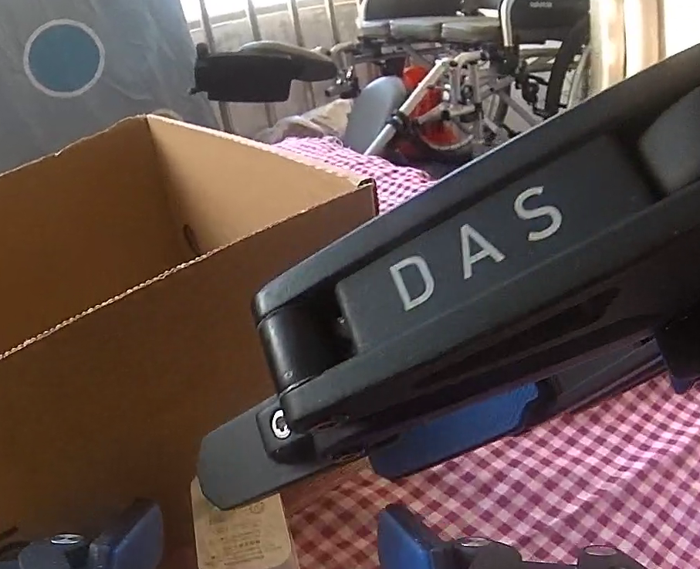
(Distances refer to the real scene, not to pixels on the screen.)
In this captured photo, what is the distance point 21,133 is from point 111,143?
1.193m

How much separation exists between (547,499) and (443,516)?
4.1 centimetres

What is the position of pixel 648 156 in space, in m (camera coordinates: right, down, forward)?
(0.031, -0.014, 0.054)

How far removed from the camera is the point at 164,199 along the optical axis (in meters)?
0.348

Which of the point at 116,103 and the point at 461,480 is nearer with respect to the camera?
the point at 461,480

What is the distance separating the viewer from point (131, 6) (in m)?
1.311

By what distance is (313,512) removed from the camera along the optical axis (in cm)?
20.4

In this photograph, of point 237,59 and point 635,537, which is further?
point 237,59

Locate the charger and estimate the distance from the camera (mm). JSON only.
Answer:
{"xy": [251, 564], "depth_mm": 141}

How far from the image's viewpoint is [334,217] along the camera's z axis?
18.1 cm

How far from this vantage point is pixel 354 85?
139.1cm

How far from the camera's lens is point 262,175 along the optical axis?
9.47 inches

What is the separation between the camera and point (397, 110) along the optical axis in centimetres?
104.4

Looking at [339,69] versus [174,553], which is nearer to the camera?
[174,553]

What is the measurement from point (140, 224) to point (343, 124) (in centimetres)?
125.2

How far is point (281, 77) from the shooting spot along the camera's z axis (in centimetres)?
115.4

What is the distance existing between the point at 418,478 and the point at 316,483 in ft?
0.131

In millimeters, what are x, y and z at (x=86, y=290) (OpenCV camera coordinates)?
(-163, 0, 336)

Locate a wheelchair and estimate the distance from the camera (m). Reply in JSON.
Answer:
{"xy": [483, 39], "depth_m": 1.097}
